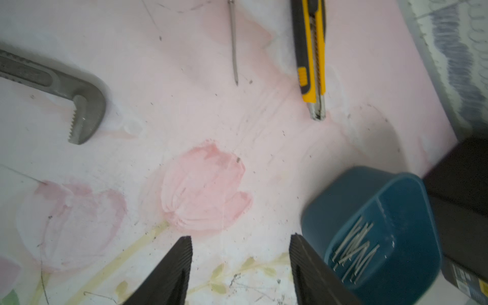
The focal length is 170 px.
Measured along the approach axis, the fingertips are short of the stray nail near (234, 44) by 5 in.
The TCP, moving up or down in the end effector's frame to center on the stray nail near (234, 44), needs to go 4 in up.
